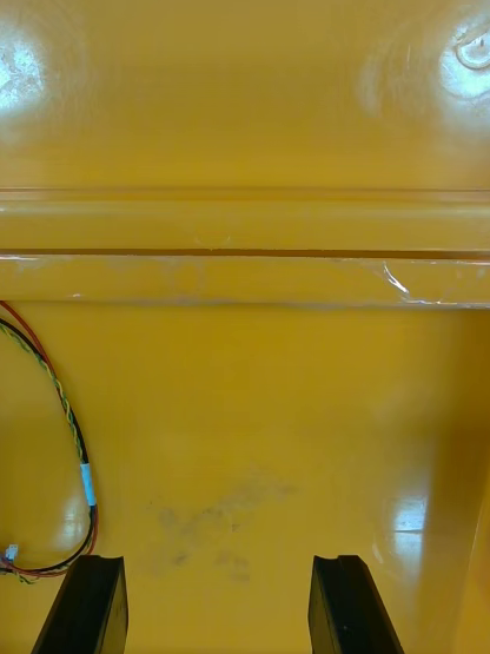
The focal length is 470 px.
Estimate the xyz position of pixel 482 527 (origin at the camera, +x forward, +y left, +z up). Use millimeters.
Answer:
(255, -129, -110)

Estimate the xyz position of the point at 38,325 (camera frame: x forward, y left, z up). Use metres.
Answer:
(0.218, 0.099, 0.000)

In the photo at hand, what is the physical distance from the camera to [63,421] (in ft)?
0.760

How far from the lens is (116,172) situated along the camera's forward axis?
201 mm

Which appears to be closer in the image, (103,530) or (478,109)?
(478,109)

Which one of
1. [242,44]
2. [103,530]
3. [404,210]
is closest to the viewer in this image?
[404,210]

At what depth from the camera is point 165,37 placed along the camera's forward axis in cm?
18.8

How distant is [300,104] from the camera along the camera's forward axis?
0.644 ft

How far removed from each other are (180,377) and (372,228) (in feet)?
0.396

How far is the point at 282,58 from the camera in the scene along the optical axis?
0.191 meters

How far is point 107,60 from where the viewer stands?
0.189 meters

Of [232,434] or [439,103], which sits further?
[232,434]

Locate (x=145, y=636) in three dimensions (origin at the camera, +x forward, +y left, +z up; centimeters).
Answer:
(26.9, 6.0, -18.8)

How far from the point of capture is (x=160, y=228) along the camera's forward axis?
14.5 centimetres

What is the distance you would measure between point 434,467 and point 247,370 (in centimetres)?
11.2

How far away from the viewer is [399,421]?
0.237 meters

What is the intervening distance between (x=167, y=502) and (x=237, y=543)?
0.151 ft

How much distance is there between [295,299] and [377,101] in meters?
0.103

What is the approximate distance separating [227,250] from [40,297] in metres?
0.063

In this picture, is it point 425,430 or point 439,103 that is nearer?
point 439,103

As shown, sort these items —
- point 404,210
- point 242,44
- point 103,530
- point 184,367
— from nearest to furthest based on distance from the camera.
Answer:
1. point 404,210
2. point 242,44
3. point 184,367
4. point 103,530

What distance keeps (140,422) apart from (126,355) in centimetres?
3.6

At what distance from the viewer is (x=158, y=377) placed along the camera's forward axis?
227 mm
